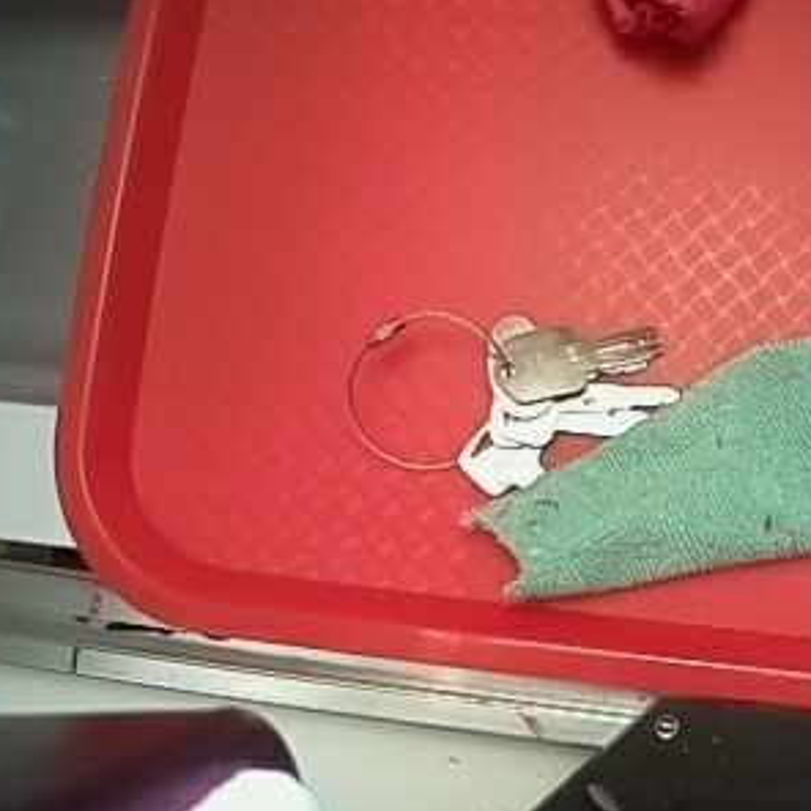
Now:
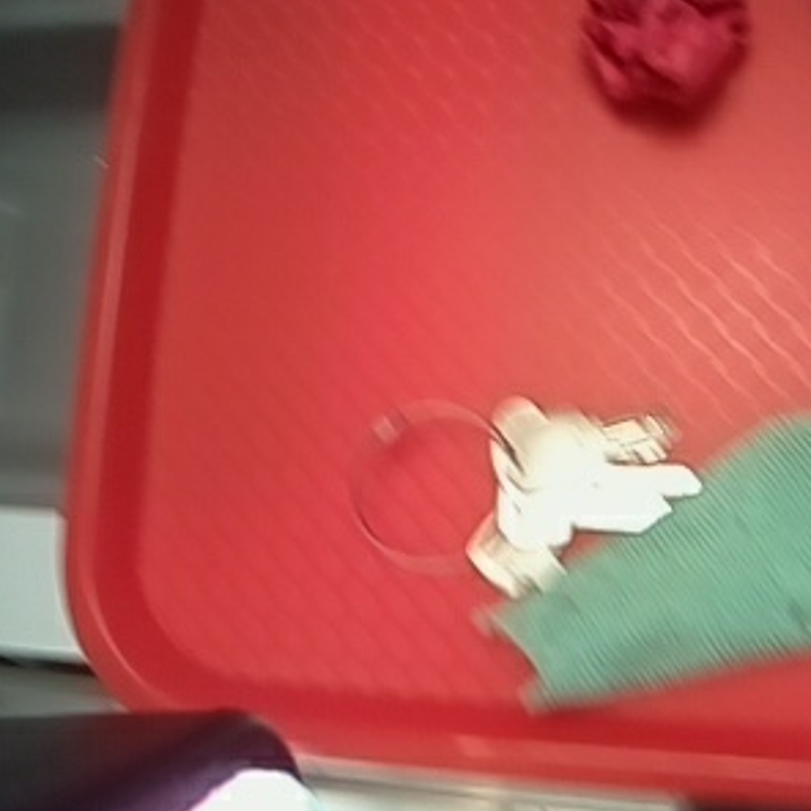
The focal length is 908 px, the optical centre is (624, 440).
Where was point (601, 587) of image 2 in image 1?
[583, 492]
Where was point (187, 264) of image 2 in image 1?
[197, 168]
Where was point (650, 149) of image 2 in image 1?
[653, 85]
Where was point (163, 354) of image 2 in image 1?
[168, 254]
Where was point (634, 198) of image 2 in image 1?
[634, 129]
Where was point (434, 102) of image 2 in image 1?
[446, 27]
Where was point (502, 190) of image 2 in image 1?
[508, 114]
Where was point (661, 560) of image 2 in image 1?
[641, 469]
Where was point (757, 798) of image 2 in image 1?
[722, 697]
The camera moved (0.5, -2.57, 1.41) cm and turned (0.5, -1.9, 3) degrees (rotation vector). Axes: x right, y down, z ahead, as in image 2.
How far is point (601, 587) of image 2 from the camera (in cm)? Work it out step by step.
Match in image 1: (583, 492)
Lens distortion: small
Corrected for the turn = (583, 492) rotated by (-0.5, 1.9, -3) degrees = (616, 501)
Disparity in y = 501 - 587 = -86 px
Pixels from centre = 501 - 440 = 61 px
Depth = (focal length * move down - pixels from centre * move ahead) / disparity = (908 * (-2.57) - 61 * 1.41) / (-86) = (-2333.56 - 86.01) / (-86) = -2419.57 / (-86) = 28.1 cm
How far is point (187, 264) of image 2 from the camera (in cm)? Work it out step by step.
Match in image 1: (197, 168)
Lens distortion: too large to triangulate
Estimated depth: about 31.4 cm
